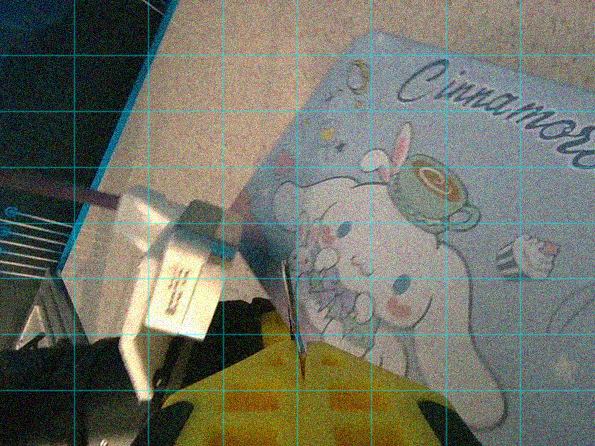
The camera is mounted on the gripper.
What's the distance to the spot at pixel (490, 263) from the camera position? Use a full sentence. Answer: From where the picture was taken, the spot at pixel (490, 263) is about 11.3 cm away.
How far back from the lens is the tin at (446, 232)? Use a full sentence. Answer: The distance from the camera to the tin at (446, 232) is 12.5 cm.
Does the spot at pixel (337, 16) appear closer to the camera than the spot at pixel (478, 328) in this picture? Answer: no
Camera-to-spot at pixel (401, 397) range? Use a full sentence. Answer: In camera coordinates, the spot at pixel (401, 397) has a depth of 6.5 cm.
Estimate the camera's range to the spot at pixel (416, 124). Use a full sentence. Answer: The camera sees the spot at pixel (416, 124) at a depth of 14.4 cm.
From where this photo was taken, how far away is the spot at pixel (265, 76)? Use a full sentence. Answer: The spot at pixel (265, 76) appears at a camera distance of 36.8 cm.
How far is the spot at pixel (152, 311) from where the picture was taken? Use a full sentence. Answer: The spot at pixel (152, 311) has a depth from the camera of 12.5 cm.
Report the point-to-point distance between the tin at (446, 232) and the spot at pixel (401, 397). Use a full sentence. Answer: Measured point to point, the tin at (446, 232) and the spot at pixel (401, 397) are 7.4 cm apart.
